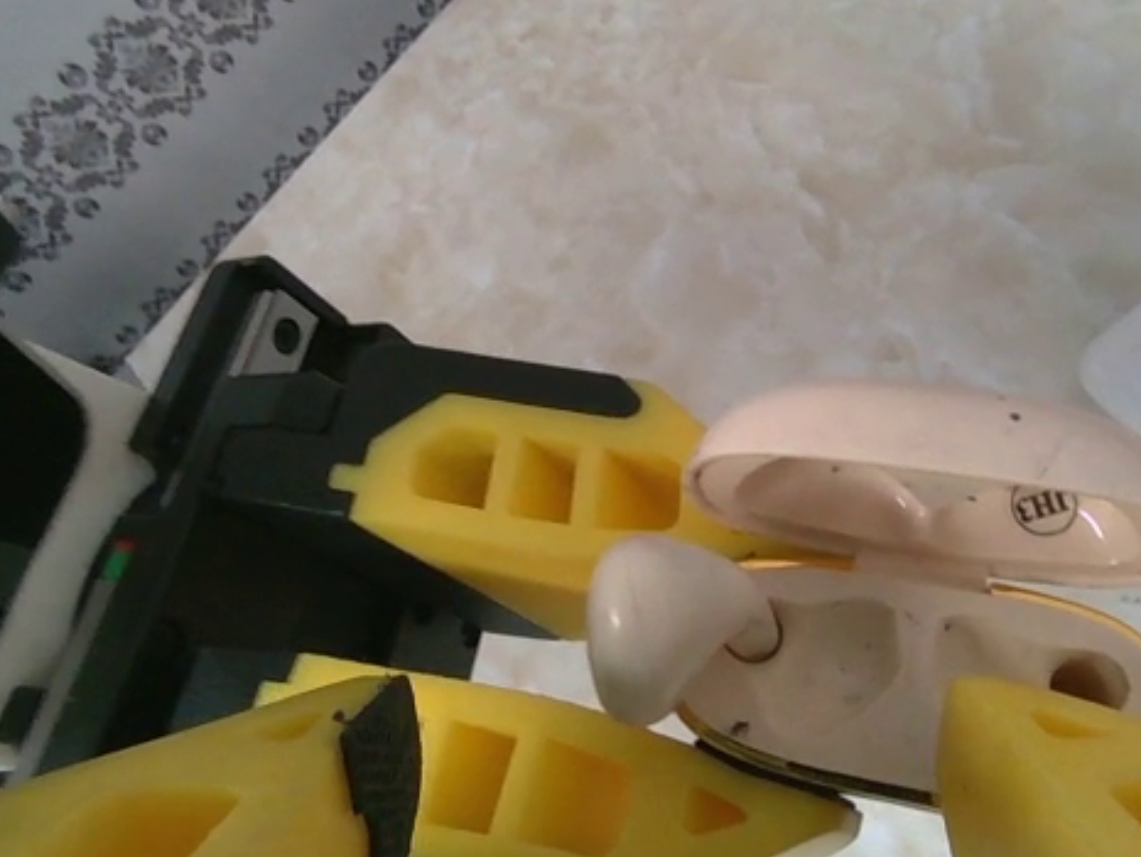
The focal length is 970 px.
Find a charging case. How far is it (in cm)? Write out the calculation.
Position in the image: (945, 494)
Endpoints: (936, 804), (949, 390)
Apparent size = √((949 - 936)² + (804 - 390)²) = 414 px
Real size ≈ 4.1 cm
Depth = focal length · real size / apparent size = 970 · 4.1 / 414 = 9.6 cm
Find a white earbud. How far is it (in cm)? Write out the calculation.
Position in the image: (666, 600)
Endpoints: (590, 658), (742, 572)
Apparent size = √((742 - 590)² + (658 - 572)²) = 175 px
Real size ≈ 1.8 cm
Depth = focal length · real size / apparent size = 970 · 1.8 / 175 = 10.0 cm
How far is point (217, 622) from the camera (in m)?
0.129
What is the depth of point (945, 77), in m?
0.442
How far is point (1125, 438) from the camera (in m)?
0.094
